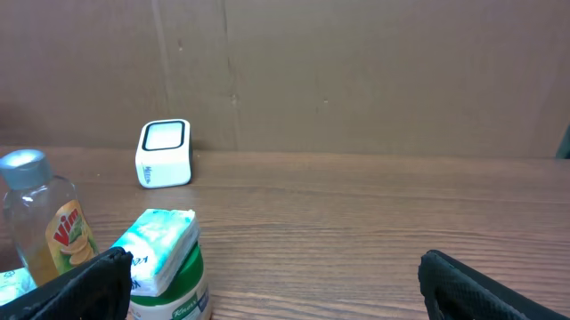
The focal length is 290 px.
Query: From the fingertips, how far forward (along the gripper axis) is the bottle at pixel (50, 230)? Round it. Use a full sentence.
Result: The axial distance from the jaws to the bottle at pixel (50, 230) is 0.13 m.
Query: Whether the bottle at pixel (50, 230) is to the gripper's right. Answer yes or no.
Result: No.
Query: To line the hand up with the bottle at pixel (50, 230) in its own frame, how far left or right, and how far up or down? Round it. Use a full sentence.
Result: To line the gripper up with the bottle at pixel (50, 230) in its own frame, it should move 0.21 m left and 0.09 m down.
